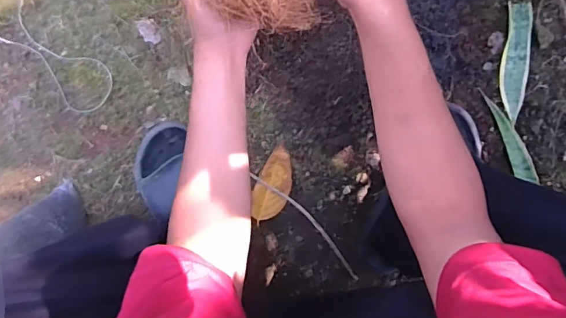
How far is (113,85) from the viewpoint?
0.637 meters

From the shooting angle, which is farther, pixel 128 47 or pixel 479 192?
pixel 128 47

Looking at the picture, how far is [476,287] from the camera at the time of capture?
33.4cm

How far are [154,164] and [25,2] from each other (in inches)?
11.71

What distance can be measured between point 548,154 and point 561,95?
85 millimetres

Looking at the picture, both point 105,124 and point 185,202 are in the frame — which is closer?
point 185,202

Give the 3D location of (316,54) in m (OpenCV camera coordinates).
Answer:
(0.048, -0.150, 0.634)

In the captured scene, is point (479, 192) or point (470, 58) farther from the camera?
point (470, 58)

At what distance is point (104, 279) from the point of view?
1.208ft

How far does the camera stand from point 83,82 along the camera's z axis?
63.8 centimetres

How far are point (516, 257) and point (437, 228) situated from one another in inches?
2.46

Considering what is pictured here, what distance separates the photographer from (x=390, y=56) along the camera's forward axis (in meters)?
0.342

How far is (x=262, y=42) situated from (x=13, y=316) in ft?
1.517

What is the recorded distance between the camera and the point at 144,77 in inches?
25.18

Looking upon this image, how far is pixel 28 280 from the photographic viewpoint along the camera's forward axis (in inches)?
12.78

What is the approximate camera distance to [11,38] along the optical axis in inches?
24.85

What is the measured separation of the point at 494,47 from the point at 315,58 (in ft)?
0.826

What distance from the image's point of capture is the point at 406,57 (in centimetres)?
33.9

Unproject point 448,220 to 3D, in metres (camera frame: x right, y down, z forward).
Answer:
(0.141, 0.052, 0.383)

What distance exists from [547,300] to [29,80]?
0.679 m

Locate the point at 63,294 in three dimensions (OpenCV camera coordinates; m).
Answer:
(-0.167, 0.103, 0.334)

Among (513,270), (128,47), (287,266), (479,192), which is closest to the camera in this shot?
(513,270)

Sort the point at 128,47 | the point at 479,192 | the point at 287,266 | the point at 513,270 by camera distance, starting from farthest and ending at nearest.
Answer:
1. the point at 287,266
2. the point at 128,47
3. the point at 479,192
4. the point at 513,270
